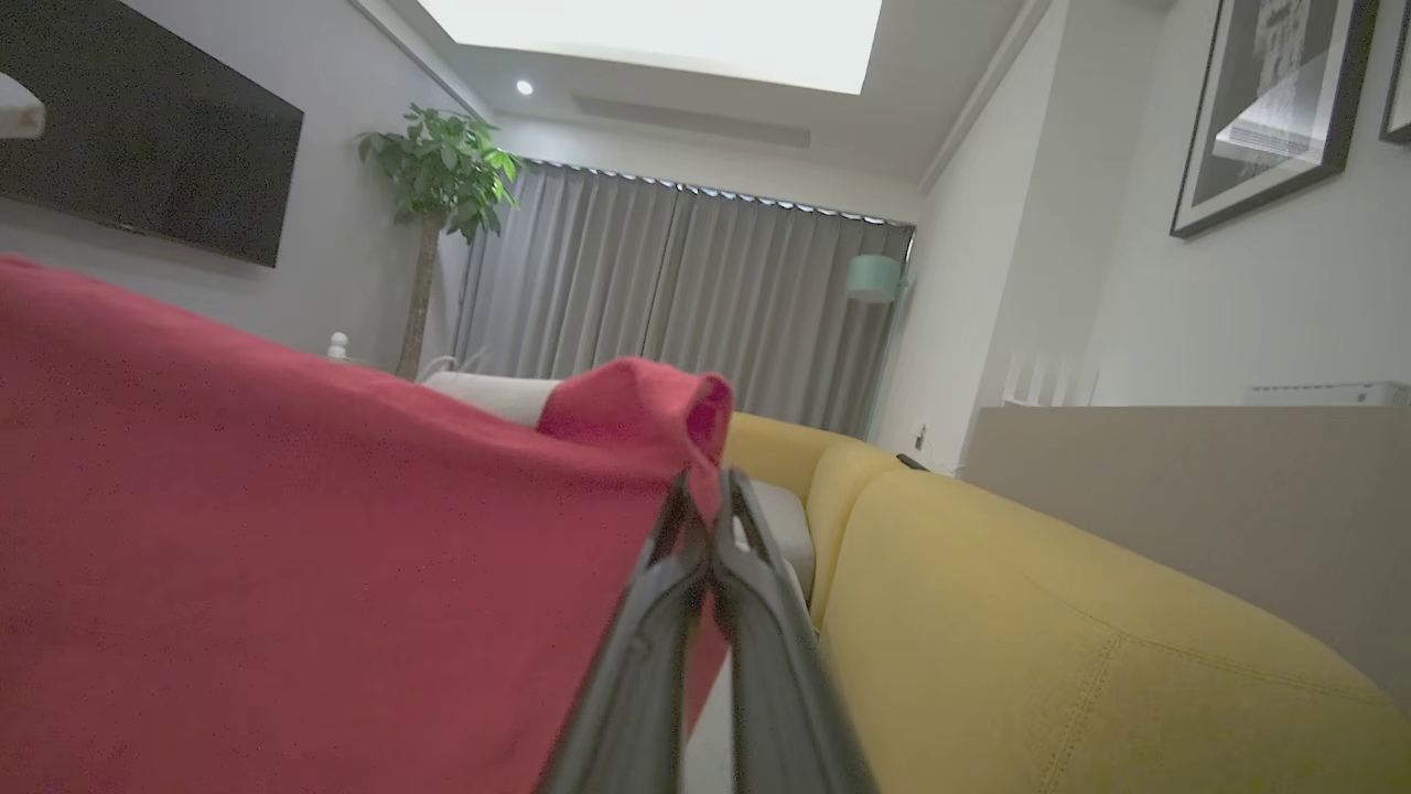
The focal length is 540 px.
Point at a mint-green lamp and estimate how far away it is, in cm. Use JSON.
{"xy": [874, 271], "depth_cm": 298.7}
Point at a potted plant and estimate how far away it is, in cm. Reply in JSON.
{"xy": [448, 169], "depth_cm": 288.3}
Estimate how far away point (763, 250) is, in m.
3.599
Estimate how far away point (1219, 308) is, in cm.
108.1
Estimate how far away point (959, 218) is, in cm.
237.7
